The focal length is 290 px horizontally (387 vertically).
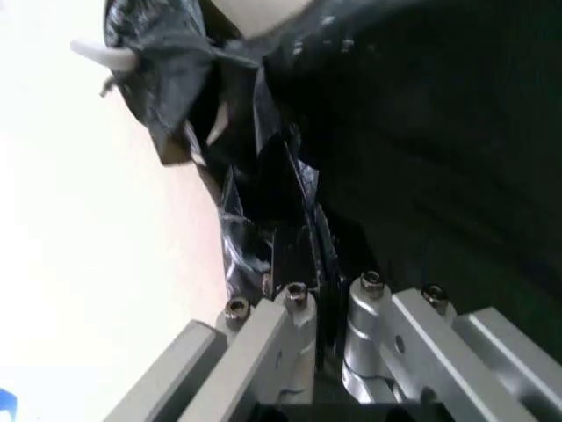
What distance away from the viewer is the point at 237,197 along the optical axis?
0.133 metres

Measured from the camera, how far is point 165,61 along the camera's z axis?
0.411 feet

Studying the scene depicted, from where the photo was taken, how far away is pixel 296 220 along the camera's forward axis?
0.411 feet

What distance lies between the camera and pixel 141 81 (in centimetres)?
12.7
